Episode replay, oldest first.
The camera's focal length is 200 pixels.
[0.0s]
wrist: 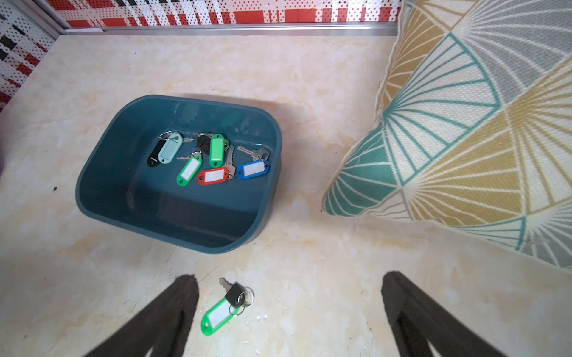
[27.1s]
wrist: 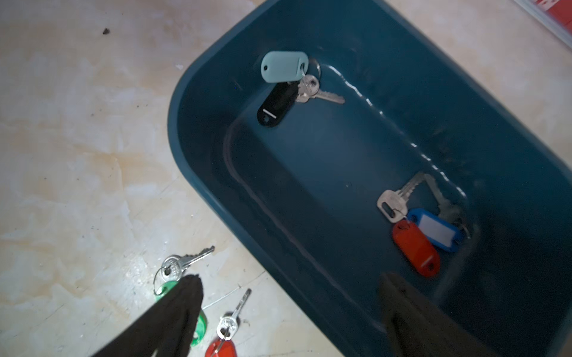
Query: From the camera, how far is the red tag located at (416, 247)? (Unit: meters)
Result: 0.167 m.
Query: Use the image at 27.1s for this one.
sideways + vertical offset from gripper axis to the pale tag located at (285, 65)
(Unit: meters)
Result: 0.004 m to the left, 0.089 m up.
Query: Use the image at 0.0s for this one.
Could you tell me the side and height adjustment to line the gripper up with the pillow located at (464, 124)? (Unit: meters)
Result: 0.119 m to the right, 0.056 m up.
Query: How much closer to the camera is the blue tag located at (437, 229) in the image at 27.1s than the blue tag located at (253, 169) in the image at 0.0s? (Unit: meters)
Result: 0.116 m.
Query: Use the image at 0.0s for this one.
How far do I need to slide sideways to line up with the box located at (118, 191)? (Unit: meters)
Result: 0.246 m to the left.
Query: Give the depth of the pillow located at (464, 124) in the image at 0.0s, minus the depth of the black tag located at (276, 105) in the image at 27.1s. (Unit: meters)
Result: -0.043 m.
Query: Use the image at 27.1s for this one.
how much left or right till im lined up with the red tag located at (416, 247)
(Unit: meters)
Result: 0.106 m to the right.
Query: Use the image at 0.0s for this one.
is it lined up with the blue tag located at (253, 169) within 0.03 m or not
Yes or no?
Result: No.
